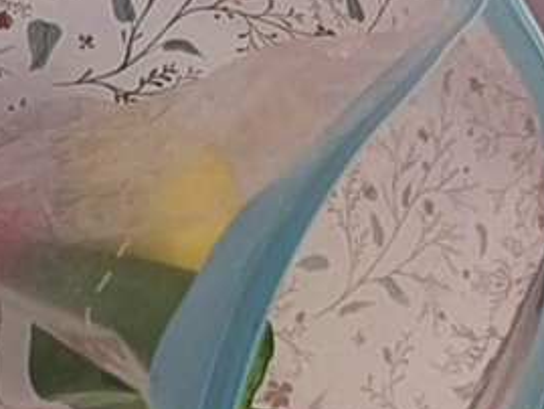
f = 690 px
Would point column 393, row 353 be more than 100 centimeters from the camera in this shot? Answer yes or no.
No.
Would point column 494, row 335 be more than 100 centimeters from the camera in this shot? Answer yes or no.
No.
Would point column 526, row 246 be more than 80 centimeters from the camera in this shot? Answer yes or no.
No.
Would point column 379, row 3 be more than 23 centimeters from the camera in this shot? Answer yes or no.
Yes.
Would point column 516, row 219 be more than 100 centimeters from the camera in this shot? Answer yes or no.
No.
